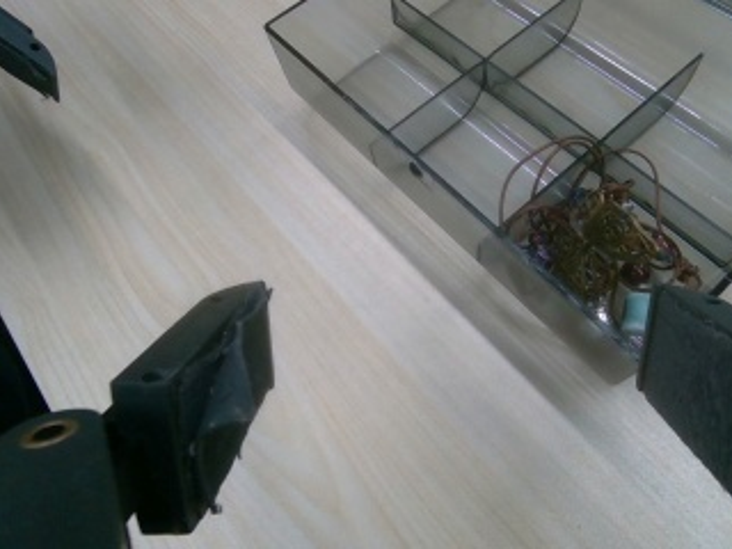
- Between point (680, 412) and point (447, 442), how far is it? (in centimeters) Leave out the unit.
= 9.5
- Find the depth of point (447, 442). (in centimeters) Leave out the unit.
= 16.6
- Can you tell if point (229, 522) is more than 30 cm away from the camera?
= no
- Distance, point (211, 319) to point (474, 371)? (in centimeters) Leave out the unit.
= 11.3
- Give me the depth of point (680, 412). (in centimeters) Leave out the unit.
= 8.2
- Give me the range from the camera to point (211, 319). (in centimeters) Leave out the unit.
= 8.5
